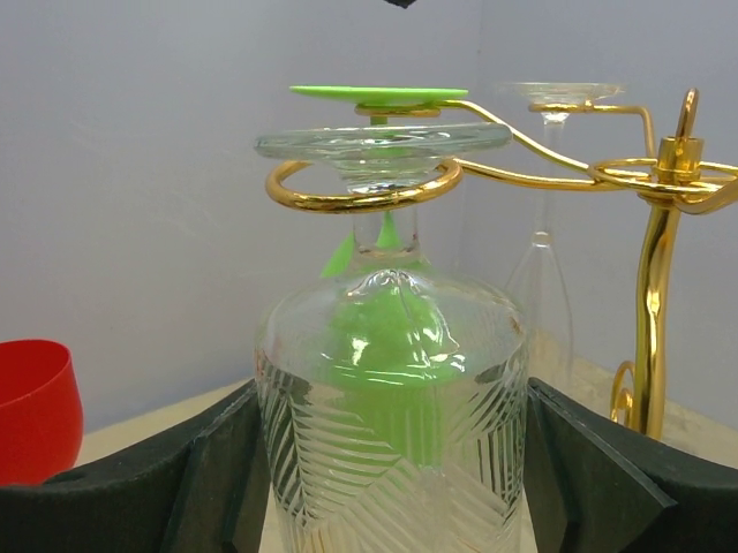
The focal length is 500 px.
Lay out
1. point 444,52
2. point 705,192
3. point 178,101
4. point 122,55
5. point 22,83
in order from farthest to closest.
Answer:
point 444,52
point 178,101
point 122,55
point 22,83
point 705,192

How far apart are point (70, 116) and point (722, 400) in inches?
28.44

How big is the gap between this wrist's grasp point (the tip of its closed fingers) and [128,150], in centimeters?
45.3

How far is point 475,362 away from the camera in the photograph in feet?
0.337

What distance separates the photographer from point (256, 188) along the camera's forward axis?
58.2cm

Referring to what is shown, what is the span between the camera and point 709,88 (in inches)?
19.50

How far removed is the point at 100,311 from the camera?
525mm

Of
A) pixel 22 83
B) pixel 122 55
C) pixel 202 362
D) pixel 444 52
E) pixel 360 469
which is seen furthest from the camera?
pixel 444 52

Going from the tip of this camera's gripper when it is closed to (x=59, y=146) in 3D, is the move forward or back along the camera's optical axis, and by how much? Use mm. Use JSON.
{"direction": "forward", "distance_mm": 318}

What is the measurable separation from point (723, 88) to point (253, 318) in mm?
580

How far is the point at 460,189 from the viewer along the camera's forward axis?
0.777 m

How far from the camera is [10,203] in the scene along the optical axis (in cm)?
45.6

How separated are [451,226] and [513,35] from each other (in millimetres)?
284

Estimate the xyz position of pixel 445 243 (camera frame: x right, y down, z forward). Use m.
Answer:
(0.123, -0.052, 0.789)

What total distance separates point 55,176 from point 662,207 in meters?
0.494

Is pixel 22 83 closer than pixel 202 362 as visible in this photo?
Yes

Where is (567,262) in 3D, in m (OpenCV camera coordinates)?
(0.271, -0.019, 0.662)

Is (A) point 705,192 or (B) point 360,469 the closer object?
(B) point 360,469

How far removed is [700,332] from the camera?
21.21 inches

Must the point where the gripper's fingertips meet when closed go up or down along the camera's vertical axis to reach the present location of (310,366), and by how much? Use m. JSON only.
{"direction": "up", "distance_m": 0.019}

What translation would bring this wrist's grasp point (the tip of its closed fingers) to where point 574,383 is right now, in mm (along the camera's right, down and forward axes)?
(250, 96, 462)

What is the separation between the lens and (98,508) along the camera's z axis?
0.236 feet

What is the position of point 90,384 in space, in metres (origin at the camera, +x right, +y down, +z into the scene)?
(-0.289, 0.113, 0.538)

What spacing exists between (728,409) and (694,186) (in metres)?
0.507

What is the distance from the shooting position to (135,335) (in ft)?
1.811

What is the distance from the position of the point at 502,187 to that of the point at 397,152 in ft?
2.176

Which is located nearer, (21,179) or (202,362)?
(21,179)
